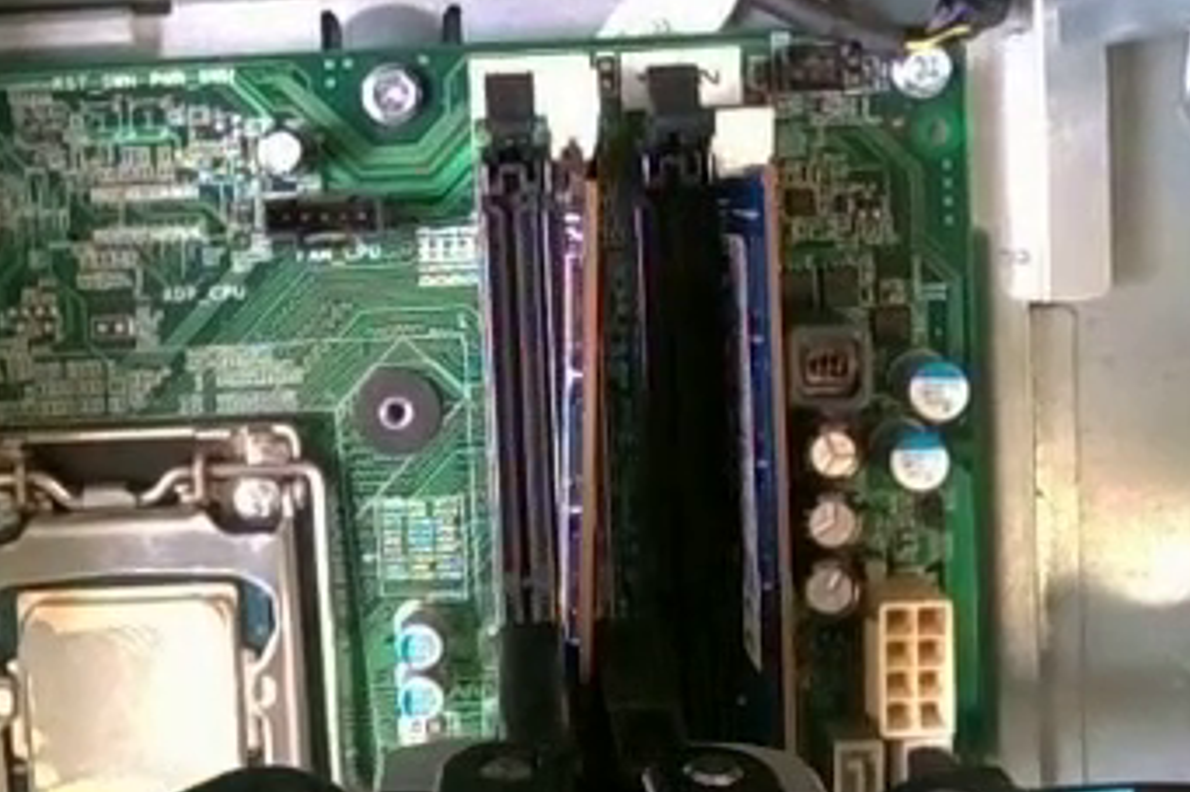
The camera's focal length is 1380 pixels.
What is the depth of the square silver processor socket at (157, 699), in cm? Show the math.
Actual size ≈ 3.0 cm
Opposite edges: (22, 710), (241, 693)
Size in pixels = sqrt((241 - 22)^2 + (710 - 693)^2) = 220 px
Distance = focal length * actual size / size in pixels = 1380 * 3.0 / 220 = 18.8 cm
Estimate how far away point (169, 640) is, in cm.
18.7
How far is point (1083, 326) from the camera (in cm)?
20.6
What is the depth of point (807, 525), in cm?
17.9
